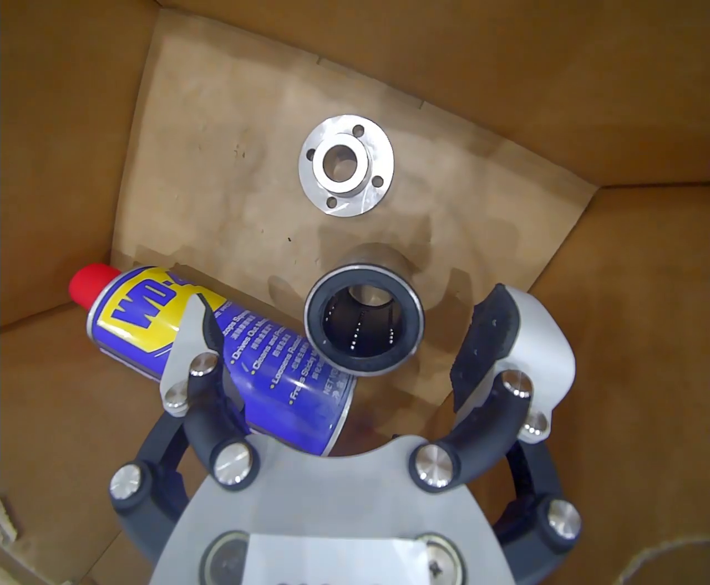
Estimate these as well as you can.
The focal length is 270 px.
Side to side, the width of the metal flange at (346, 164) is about 5.4 centimeters.
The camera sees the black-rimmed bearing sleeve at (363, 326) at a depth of 14.3 centimeters.
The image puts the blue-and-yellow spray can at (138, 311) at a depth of 14.2 centimeters.
